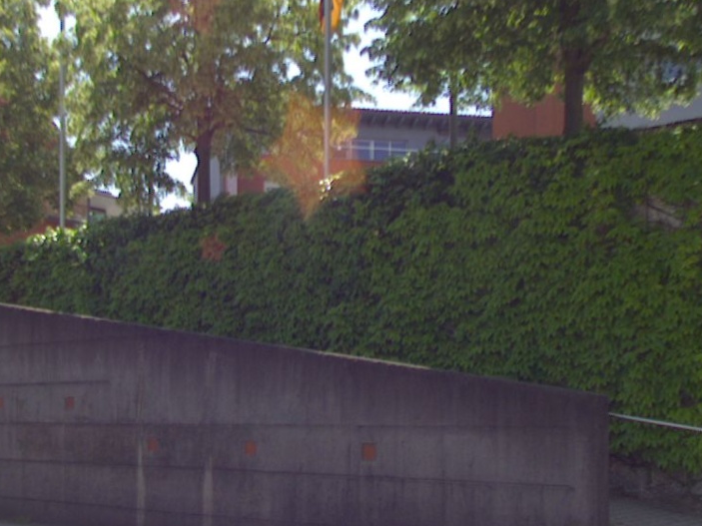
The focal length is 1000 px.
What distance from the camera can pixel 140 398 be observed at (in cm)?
1147

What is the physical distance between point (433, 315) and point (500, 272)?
3.02 ft

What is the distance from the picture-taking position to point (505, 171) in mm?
11616

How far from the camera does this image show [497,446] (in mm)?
8928

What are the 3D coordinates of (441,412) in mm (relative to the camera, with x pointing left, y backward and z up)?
(-826, -9285, -1346)

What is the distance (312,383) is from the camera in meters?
10.1

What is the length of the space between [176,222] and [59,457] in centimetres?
410

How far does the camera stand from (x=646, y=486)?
10391mm

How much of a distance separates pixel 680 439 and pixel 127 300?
841 cm

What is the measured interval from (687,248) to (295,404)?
4.11 metres

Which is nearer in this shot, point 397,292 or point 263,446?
point 263,446

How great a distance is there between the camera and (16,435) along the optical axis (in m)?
12.7

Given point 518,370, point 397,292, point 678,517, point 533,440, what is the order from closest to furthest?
point 533,440
point 678,517
point 518,370
point 397,292

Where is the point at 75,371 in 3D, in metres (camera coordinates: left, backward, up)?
(3.46, -12.16, -1.31)

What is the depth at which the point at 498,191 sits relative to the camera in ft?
37.9

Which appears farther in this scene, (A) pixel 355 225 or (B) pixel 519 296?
(A) pixel 355 225

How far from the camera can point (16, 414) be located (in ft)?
41.9

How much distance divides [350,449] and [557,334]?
268 cm

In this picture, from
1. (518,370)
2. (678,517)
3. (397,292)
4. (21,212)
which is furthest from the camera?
(21,212)

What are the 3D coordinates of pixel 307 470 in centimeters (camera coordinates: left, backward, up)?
(45, -1002, -205)

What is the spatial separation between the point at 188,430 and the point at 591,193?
5011 mm

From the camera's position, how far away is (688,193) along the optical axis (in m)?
10.5

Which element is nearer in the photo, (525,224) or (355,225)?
(525,224)
